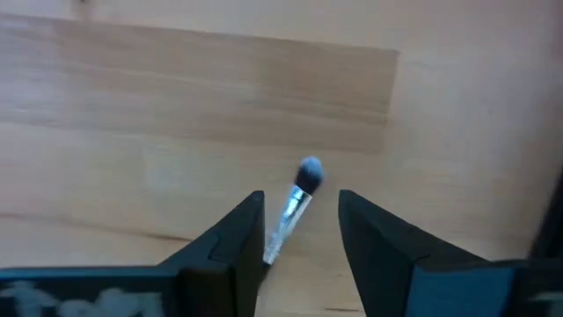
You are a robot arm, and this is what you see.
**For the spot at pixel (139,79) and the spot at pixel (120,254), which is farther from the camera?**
spot at pixel (120,254)

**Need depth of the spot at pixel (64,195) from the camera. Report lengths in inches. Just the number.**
5.2

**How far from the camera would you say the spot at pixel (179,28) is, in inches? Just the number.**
3.9

